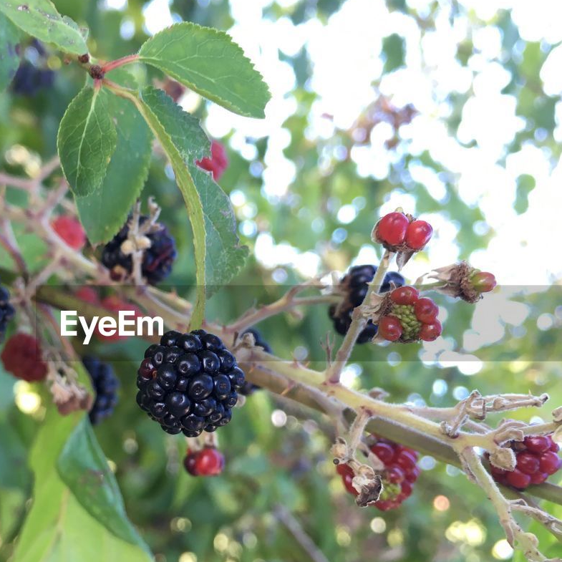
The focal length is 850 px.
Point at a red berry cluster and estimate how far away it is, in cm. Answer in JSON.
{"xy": [389, 473], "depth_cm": 15.3}
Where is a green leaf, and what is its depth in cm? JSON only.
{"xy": [196, 195], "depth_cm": 12.7}
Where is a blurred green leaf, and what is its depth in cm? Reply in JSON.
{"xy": [118, 175], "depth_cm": 15.7}
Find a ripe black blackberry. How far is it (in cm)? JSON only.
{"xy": [189, 382], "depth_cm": 12.9}
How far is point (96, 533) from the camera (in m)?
0.172
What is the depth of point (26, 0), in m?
0.129
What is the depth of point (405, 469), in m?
0.156
